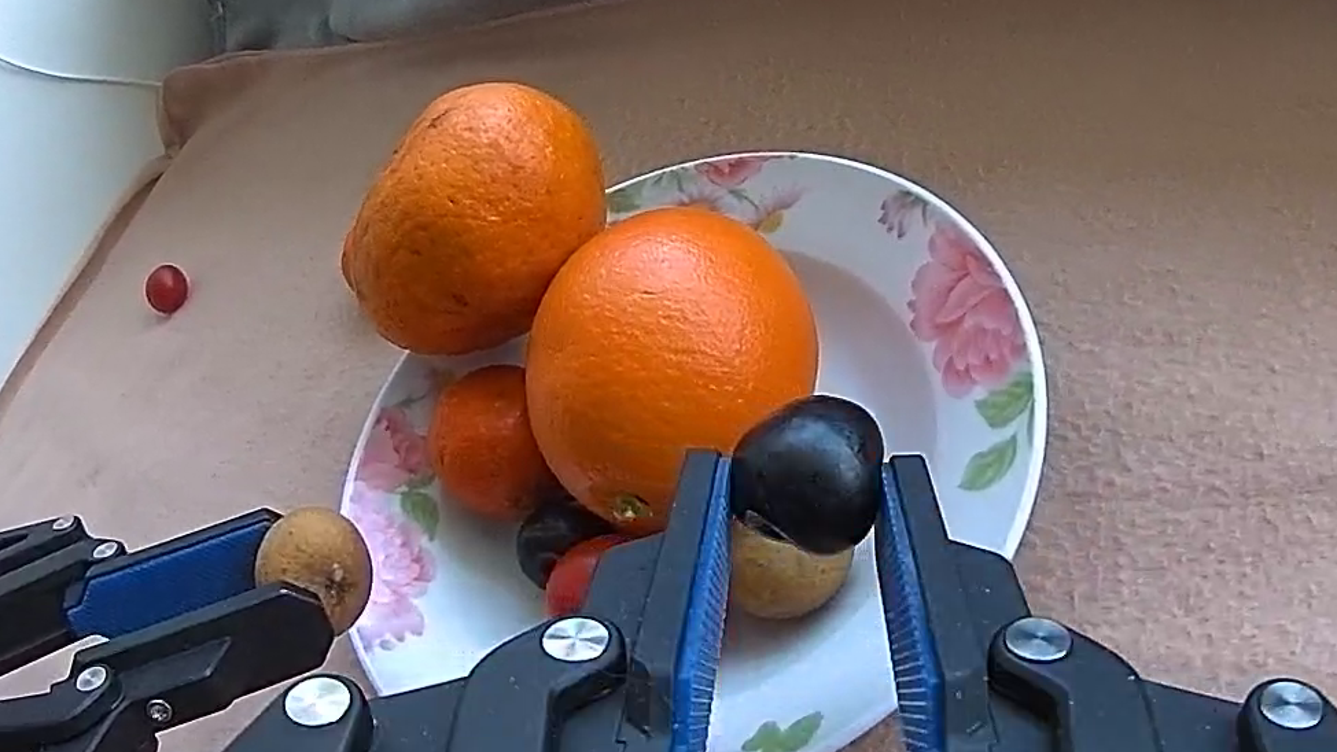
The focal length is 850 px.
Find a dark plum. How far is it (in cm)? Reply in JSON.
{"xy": [806, 472], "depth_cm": 11.2}
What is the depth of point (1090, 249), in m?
0.219
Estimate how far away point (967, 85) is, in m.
0.276
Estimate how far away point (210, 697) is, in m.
0.108
